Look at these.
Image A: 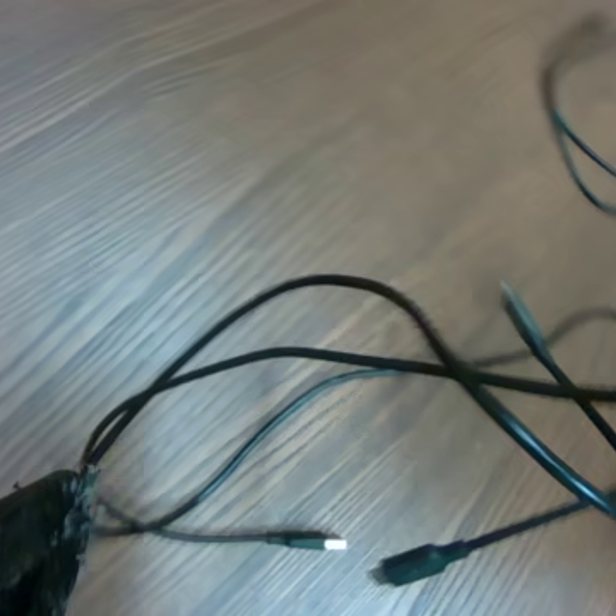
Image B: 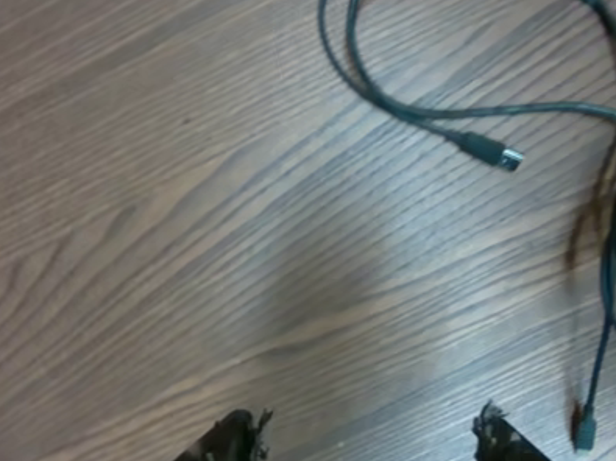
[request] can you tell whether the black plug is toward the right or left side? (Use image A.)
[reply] right
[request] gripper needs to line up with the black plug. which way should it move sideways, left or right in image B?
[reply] right
